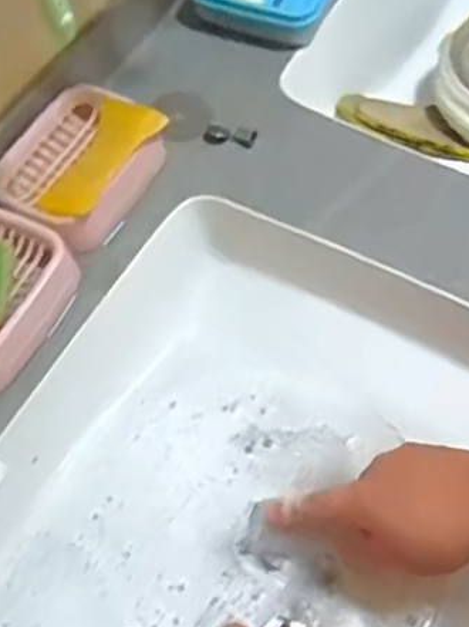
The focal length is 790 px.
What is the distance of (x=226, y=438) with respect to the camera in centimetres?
61.9

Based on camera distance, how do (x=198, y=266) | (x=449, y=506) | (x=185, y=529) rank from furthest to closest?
1. (x=198, y=266)
2. (x=185, y=529)
3. (x=449, y=506)

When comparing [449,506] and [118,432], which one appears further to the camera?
[118,432]

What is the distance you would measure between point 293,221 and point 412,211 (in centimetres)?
9.1

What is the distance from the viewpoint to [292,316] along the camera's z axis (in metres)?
0.639

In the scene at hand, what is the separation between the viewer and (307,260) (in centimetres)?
61.4

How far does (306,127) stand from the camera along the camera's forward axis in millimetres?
651

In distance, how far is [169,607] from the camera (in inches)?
21.72

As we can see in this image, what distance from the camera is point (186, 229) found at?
0.638 m

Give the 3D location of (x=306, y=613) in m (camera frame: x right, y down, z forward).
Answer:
(0.050, 0.210, 0.541)

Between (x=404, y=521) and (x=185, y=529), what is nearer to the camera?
(x=404, y=521)

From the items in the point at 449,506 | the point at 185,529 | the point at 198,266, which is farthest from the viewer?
the point at 198,266

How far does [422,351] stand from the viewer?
609mm

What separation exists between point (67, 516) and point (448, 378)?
1.000ft

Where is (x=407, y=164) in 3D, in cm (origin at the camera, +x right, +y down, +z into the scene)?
(13.5, -11.5, 61.6)

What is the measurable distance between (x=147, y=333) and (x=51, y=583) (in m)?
0.198

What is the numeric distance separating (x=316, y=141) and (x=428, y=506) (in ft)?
1.027

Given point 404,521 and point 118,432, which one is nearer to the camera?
point 404,521

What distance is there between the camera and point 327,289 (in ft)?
2.022

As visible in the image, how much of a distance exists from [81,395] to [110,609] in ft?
0.520

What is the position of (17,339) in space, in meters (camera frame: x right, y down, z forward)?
(-0.149, 0.019, 0.570)

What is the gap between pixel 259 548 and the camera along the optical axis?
0.559 m

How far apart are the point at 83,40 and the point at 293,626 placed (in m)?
0.493
